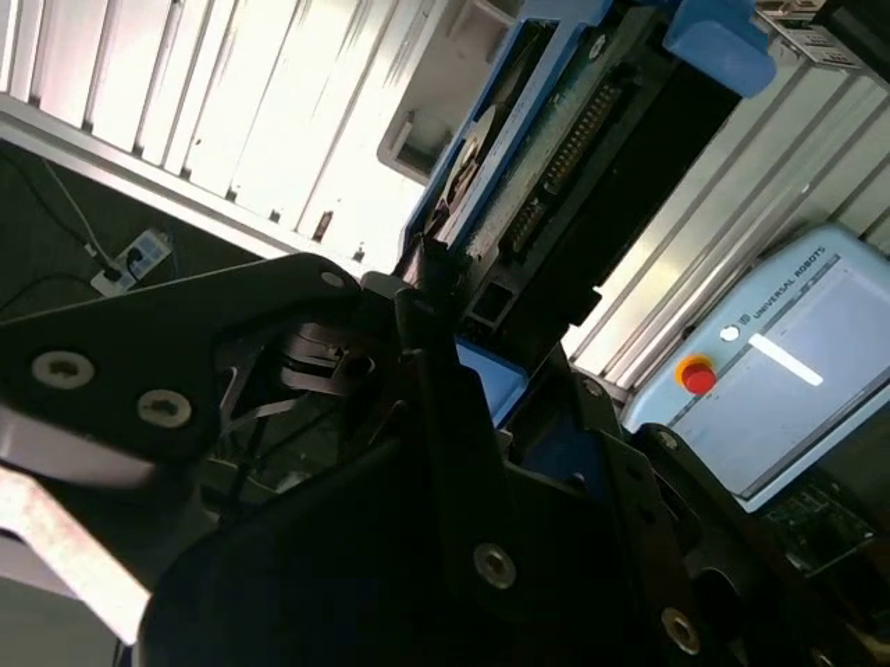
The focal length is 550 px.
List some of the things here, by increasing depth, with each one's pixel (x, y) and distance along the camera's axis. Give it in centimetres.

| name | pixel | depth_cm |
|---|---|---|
| black electronic device | [623, 120] | 10.4 |
| white power strip | [153, 248] | 134.2 |

